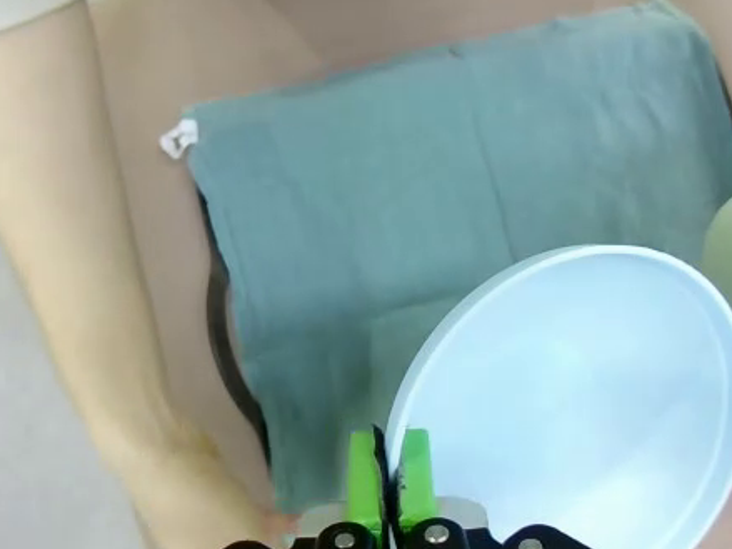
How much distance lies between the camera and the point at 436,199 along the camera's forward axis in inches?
15.80

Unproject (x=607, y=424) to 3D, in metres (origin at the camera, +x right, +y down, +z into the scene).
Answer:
(0.074, 0.046, 0.172)

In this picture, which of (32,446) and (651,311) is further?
(32,446)

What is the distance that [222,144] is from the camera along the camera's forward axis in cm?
38.6

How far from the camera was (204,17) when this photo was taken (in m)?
0.407

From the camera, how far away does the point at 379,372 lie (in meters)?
0.389

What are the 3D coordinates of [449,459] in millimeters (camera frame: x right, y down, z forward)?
(23, 51, 161)

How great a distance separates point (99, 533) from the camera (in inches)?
43.80

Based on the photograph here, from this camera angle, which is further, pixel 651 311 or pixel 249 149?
pixel 249 149

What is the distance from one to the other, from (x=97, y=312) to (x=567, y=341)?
206mm

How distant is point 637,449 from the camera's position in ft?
0.569

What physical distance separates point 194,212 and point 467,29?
0.245m

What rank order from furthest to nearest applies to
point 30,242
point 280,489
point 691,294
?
point 280,489, point 30,242, point 691,294

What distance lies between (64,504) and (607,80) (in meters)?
1.244

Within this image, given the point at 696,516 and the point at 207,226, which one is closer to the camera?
the point at 696,516

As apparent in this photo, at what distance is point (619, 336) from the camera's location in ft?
0.539

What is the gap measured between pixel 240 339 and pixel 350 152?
0.470ft

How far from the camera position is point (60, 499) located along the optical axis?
3.630 feet

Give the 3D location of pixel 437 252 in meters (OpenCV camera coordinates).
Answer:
(0.047, -0.014, 0.393)

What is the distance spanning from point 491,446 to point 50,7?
0.861 ft

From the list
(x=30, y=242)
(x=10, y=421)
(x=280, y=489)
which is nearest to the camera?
(x=30, y=242)

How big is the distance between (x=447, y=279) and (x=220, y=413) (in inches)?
6.85

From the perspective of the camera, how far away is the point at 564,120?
1.375ft
